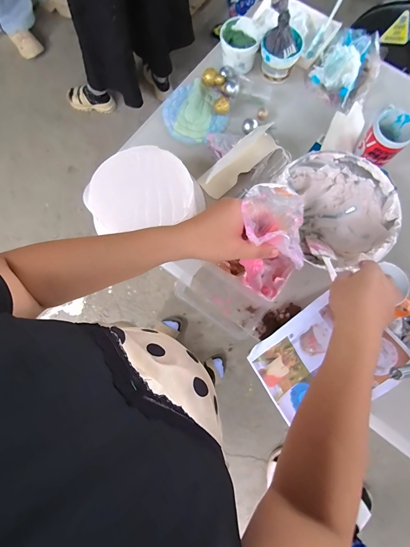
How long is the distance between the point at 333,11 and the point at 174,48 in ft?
3.237

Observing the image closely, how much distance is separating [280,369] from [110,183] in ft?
1.620

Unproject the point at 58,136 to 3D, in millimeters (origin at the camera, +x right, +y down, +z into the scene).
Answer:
(-783, -733, 1497)

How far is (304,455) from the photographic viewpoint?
0.959ft

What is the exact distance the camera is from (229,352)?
1.259 m

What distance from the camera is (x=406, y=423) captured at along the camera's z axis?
57.0 cm

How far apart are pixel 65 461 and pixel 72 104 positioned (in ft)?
5.750

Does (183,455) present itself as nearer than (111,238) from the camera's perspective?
Yes

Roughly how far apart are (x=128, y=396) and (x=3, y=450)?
0.310ft

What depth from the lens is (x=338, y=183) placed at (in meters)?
0.597

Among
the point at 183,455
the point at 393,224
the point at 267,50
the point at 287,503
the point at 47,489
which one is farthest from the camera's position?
the point at 267,50

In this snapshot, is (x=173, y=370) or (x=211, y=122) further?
(x=211, y=122)

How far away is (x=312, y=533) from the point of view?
0.252 metres

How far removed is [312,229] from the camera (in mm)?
620

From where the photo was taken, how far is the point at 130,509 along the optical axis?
0.178 meters

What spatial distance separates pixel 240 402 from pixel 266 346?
77.8 cm

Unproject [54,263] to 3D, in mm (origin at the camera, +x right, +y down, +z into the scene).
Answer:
(-171, -11, 318)

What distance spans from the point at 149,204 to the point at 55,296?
278 mm

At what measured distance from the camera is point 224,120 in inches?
26.72

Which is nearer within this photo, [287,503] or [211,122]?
[287,503]

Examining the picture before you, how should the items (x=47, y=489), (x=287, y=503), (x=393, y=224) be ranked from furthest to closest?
(x=393, y=224) → (x=287, y=503) → (x=47, y=489)

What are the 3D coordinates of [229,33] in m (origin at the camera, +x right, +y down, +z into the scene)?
(0.056, -0.551, 0.643)

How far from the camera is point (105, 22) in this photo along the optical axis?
3.348ft
